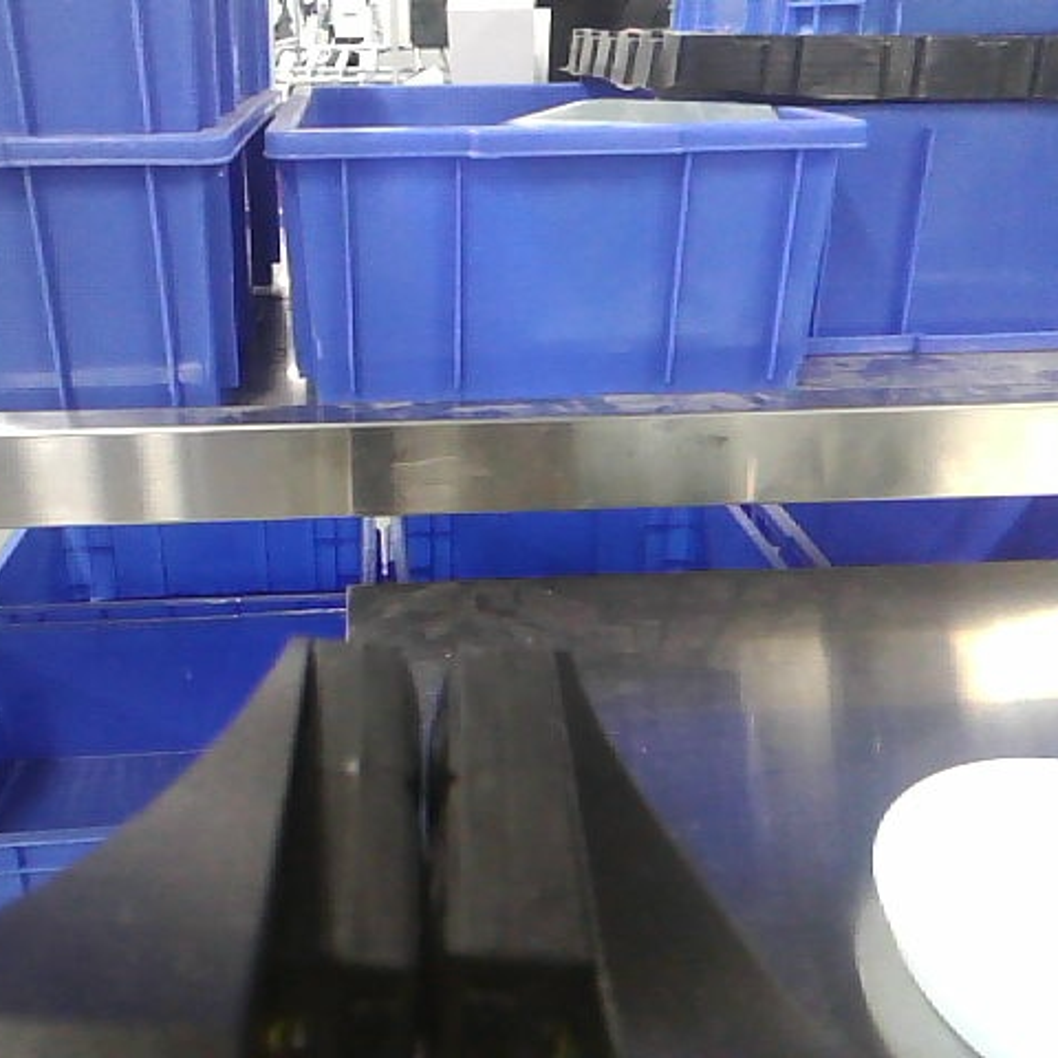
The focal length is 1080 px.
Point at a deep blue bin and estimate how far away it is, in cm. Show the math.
Location: (481, 258)
Opposite edges: (288, 244), (824, 238)
Span in the image = √((824 − 288)² + (244 − 238)²) = 536 px
Real span ≈ 30.9 cm
Depth = focal length × real span / span in the image = 1080 × 30.9 / 536 = 62.3 cm
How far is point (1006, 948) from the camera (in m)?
0.385
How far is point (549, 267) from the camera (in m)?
0.629
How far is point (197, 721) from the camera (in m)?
1.254
